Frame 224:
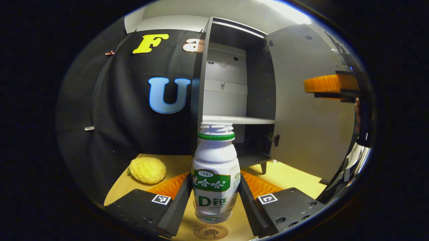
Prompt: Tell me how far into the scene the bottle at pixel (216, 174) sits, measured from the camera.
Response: ~9.1 cm

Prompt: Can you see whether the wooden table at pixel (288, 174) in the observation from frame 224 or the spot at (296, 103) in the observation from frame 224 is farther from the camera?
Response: The wooden table at pixel (288, 174) in the observation from frame 224

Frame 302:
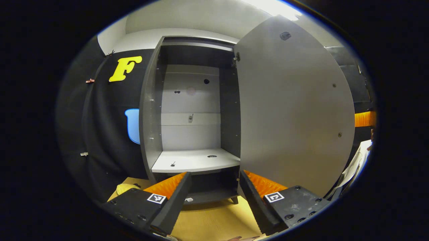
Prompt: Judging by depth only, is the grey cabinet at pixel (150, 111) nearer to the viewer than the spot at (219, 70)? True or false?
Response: True

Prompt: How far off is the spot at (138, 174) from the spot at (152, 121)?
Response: ~65.4 cm

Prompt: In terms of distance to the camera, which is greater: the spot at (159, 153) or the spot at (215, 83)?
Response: The spot at (215, 83)

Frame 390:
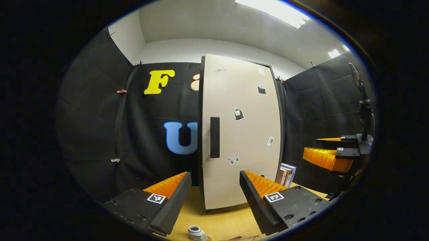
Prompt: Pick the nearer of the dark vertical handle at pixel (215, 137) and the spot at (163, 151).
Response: The dark vertical handle at pixel (215, 137)

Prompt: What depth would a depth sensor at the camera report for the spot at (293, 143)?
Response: ~101.0 cm

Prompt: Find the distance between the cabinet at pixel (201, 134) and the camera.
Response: ~39.5 cm

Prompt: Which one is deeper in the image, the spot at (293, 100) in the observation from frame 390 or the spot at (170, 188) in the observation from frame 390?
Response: The spot at (293, 100) in the observation from frame 390

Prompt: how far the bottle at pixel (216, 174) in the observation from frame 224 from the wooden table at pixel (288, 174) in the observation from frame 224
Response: ~64.4 cm

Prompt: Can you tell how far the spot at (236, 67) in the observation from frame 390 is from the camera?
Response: ~44.3 cm

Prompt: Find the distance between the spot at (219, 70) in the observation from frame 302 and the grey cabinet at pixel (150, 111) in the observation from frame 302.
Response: ~54.2 cm

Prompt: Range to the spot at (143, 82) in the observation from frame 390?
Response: ~83.9 cm

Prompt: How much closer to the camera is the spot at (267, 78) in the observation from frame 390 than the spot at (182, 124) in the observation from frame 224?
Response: 31.4 cm

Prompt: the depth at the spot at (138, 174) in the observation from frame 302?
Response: ~62.5 cm

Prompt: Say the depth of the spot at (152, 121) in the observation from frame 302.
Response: ~38.7 cm

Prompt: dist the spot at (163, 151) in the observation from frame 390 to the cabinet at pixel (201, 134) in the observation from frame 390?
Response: ~60.4 cm

